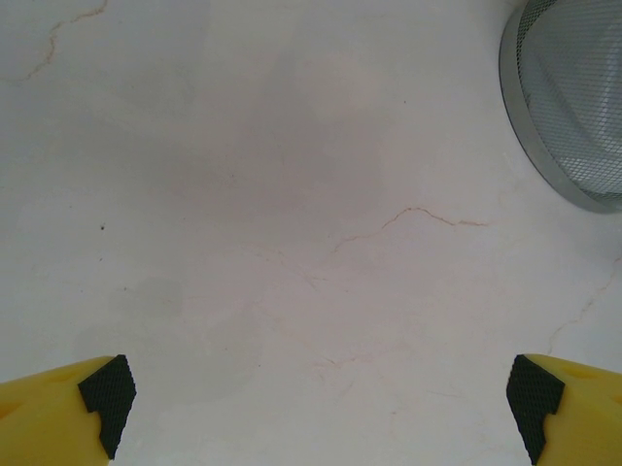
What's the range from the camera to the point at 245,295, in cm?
20.6 centimetres
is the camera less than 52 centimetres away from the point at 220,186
yes
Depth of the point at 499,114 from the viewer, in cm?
30.6 centimetres
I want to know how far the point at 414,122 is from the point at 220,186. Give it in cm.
14.7 centimetres
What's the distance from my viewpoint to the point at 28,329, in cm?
16.7 centimetres
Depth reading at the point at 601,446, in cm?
6.5 centimetres
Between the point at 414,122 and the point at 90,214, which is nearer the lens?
the point at 90,214
